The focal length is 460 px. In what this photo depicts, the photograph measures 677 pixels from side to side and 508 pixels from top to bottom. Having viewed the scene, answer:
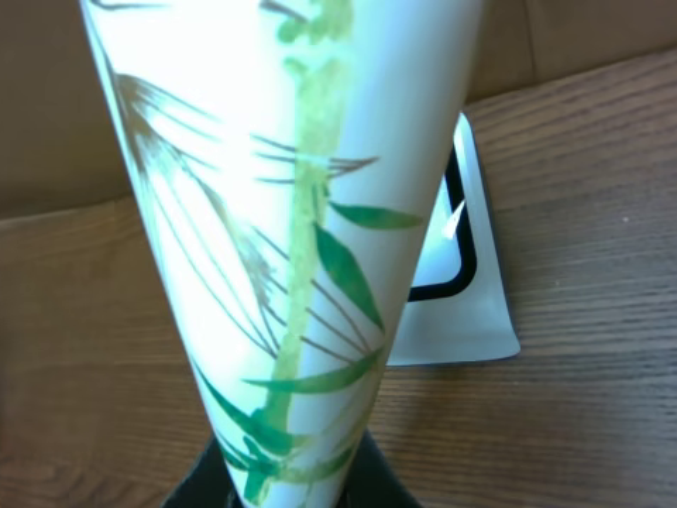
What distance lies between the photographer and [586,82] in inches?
10.73

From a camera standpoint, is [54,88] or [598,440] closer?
[598,440]

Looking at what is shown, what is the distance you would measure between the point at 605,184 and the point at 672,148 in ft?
0.106

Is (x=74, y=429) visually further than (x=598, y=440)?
Yes

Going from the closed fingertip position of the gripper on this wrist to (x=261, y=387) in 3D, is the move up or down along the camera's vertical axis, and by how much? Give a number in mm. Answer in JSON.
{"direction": "up", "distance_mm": 19}

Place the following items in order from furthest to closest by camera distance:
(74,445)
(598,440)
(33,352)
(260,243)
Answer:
1. (33,352)
2. (74,445)
3. (598,440)
4. (260,243)

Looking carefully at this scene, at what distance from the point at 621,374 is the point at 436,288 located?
3.90 inches

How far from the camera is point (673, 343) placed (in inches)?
8.74

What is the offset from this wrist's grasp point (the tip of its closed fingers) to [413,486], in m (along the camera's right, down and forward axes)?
(0.050, 0.090, 0.156)

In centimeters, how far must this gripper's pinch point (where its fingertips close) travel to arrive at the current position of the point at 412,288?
12.8

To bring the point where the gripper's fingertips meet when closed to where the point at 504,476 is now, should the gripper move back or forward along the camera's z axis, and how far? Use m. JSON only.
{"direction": "forward", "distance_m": 0.140}

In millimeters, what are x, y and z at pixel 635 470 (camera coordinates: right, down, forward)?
(130, 95, 215)

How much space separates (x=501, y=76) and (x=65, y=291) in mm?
435

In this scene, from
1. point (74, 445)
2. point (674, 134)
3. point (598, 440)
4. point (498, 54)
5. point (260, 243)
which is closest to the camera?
point (260, 243)

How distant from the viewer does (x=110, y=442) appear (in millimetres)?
356

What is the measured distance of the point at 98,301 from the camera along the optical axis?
41.5 cm

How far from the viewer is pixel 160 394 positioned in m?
0.348

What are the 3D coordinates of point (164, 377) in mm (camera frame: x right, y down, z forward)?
(-138, 98, 350)

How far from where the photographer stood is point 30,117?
32.8cm

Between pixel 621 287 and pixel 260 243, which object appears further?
pixel 621 287

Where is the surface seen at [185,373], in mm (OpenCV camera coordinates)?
(-118, 92, 341)

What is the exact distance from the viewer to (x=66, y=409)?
39.1cm

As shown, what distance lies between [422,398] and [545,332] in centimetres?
7.3

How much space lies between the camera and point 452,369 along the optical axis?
259 millimetres

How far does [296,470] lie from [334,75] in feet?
0.159

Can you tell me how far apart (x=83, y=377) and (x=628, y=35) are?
18.48 inches

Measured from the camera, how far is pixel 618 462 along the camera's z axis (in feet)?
0.714
